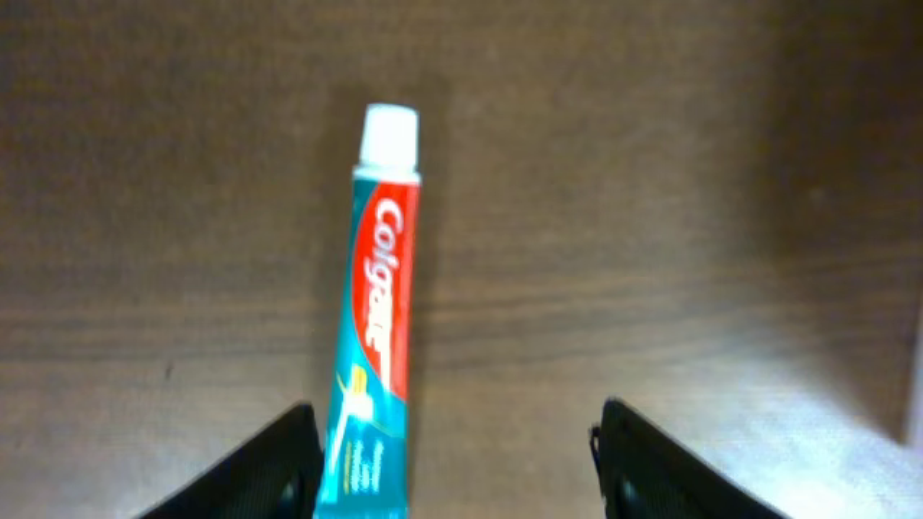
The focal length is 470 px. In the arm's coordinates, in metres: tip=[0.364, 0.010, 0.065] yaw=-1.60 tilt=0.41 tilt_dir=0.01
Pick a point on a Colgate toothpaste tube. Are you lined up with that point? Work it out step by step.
Colgate toothpaste tube: at (364, 482)
Where the gripper would land: (463, 345)
Offset right in the picture ~ -0.033 m
Offset up in the picture ~ -0.045 m
Picture right, in the arm's axes = (cos(yaw), sin(yaw)) = (cos(-1.60), sin(-1.60)) = (-0.029, -1.000)
Picture up, in the arm's axes = (-sin(yaw), cos(yaw)) = (1.000, -0.029)
Move = offset right * picture right + offset up * picture up = -0.033 * (-0.029, -1.000) + (-0.045) * (1.000, -0.029) = (-0.044, 0.034) m
Goal = tip + move = (0.364, 0.010) + (-0.044, 0.034) = (0.320, 0.044) m
Length of the move = sqrt((-0.044)**2 + 0.034**2) = 0.056 m
Lined up (within 0.02 m)? 0.056 >= 0.02, so no
